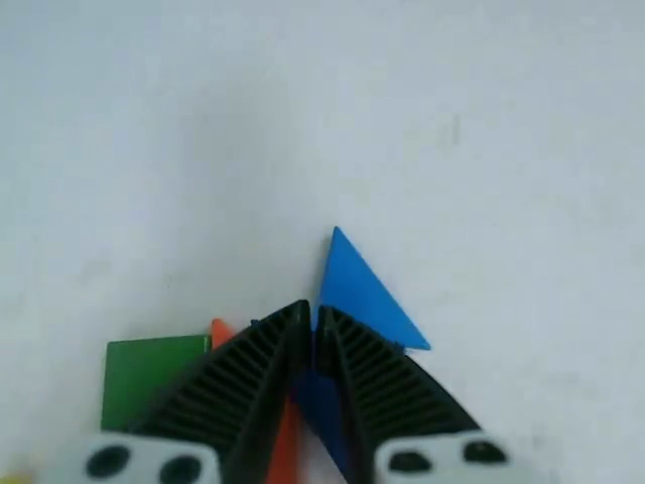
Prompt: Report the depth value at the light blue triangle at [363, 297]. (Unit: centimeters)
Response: 13.8 centimeters

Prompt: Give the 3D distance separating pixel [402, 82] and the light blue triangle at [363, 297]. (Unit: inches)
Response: 3.0 inches

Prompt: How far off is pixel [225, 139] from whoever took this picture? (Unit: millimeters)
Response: 161 millimeters

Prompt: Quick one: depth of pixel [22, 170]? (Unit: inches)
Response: 6.7 inches

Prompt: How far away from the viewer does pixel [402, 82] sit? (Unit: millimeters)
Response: 158 millimeters

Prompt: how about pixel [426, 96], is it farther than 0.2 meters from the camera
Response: no

